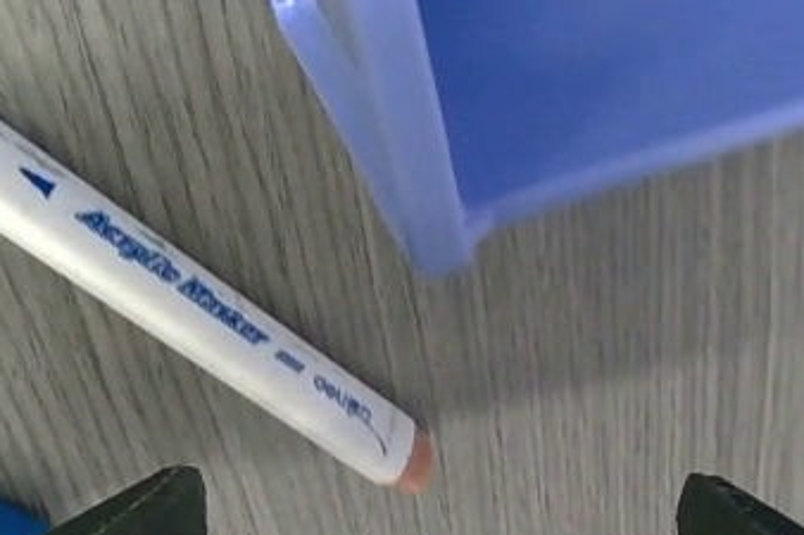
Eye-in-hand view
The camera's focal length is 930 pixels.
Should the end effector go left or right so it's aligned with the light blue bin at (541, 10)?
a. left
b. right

b. right

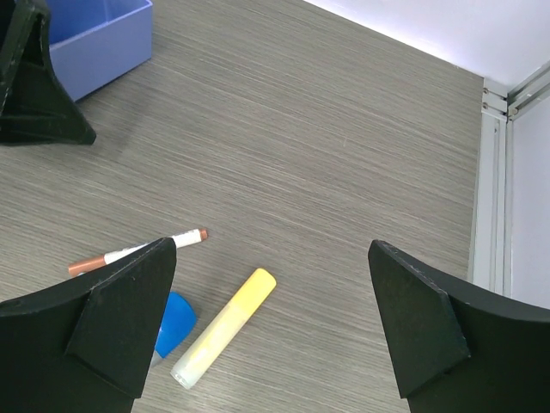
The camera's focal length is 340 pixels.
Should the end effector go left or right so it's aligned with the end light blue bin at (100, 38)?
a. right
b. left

b. left

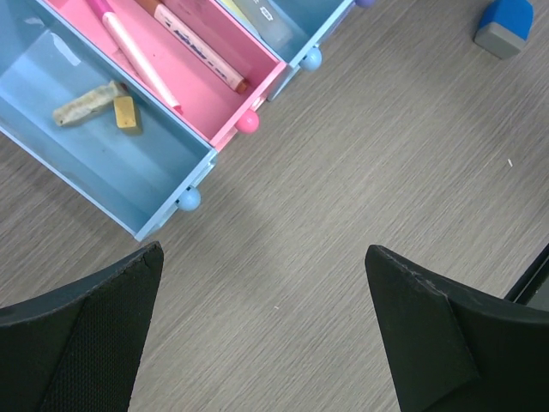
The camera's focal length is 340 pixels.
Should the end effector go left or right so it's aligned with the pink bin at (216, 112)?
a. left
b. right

a. left

